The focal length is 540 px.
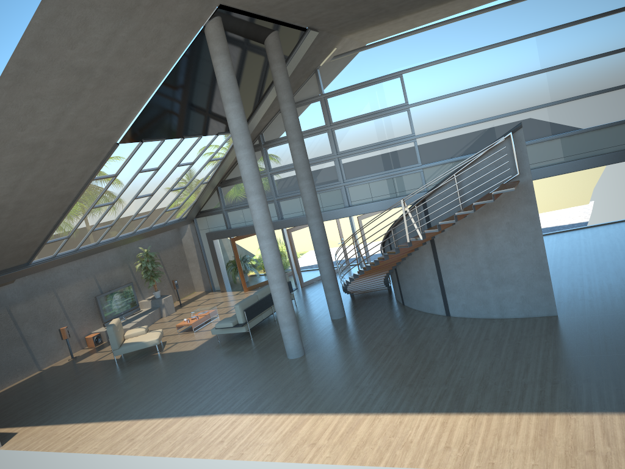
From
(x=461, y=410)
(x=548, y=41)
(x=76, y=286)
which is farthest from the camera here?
(x=76, y=286)

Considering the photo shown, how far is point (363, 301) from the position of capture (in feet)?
46.8

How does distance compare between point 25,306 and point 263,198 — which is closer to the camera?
point 263,198

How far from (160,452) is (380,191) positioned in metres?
10.2

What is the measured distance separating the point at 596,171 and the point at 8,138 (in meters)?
27.5

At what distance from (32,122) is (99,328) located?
935 cm

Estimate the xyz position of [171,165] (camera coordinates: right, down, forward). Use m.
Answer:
(-3.89, -1.89, 14.92)

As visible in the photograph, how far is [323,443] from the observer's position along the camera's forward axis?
24.8ft

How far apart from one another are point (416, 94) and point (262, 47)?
4.94 metres

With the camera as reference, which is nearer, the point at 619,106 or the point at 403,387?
the point at 403,387

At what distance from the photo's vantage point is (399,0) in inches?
517

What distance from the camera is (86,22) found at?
27.1ft

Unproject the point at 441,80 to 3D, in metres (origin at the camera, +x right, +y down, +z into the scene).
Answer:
(3.59, -4.27, 15.06)

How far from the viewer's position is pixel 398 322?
39.0 ft

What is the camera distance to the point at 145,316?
56.7 ft

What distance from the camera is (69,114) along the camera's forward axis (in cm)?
991

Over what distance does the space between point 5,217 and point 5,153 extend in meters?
2.35

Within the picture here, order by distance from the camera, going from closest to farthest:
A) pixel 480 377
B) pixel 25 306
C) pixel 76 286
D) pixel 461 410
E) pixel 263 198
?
pixel 461 410, pixel 480 377, pixel 263 198, pixel 25 306, pixel 76 286

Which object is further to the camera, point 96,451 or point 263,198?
point 263,198

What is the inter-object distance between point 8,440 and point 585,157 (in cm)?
1500

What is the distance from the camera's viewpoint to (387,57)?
15.4m

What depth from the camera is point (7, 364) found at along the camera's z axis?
47.2 ft

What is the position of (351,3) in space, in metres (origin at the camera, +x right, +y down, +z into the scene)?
(0.89, -5.27, 12.38)
